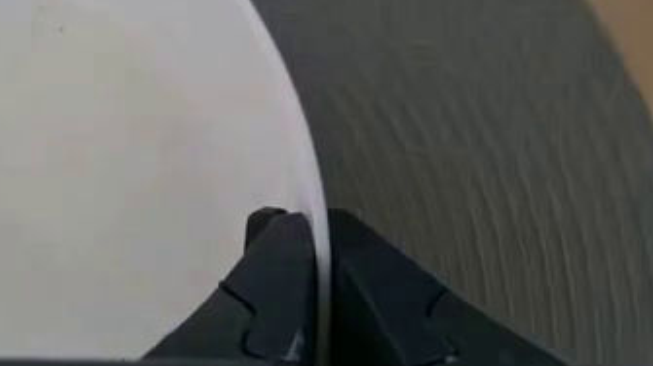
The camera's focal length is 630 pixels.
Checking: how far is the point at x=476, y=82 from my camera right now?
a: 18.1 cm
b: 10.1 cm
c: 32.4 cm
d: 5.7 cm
a
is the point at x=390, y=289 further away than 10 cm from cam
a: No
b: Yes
a
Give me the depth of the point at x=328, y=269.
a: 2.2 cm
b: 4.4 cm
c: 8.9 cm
c
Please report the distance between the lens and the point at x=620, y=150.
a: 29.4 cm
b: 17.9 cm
b
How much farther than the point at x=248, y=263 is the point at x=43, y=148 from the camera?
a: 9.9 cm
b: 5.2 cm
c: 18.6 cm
b
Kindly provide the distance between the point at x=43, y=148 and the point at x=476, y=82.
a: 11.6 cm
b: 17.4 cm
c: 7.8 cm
a
